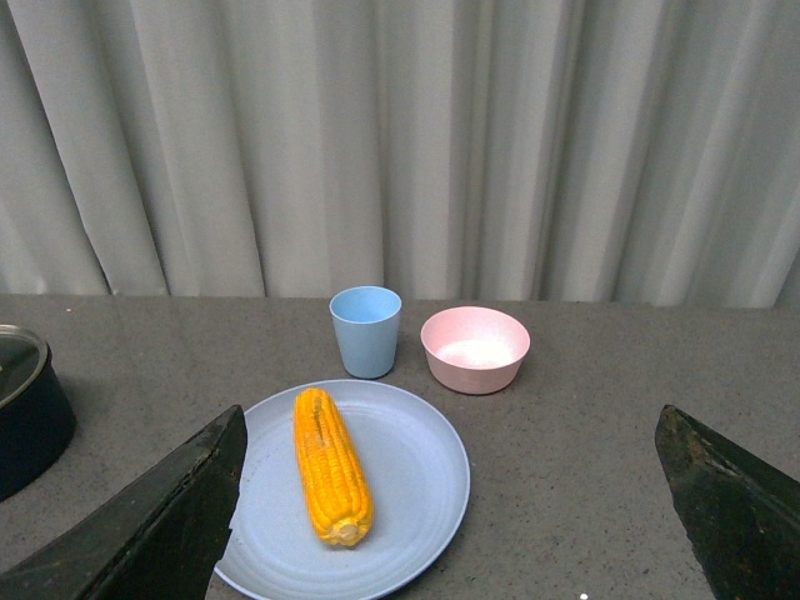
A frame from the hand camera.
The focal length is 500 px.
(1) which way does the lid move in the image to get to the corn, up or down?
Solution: Down
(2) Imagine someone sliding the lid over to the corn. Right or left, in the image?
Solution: Right
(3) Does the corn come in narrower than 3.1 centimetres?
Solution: No
